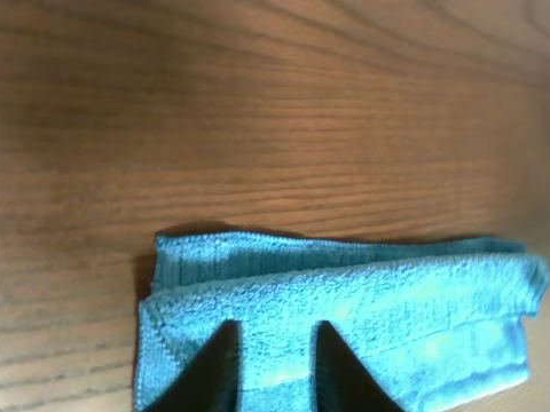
The surface at (55, 346): less than 30 cm from camera?
yes
What distance separates the surface at (344, 110) from the surface at (55, 346)? Use a full sentence.
Measured point to point, the surface at (344, 110) and the surface at (55, 346) are 19.2 cm apart.
I want the depth gap: how far behind the surface at (198, 45) is the surface at (426, 33)? Use a full sentence.
The surface at (426, 33) is more remote from the camera than the surface at (198, 45) by 8.3 cm.
Guess how far the surface at (442, 250) is from the lens. Use a full sentence.
Measured from the camera, the surface at (442, 250) is 27.1 cm away.
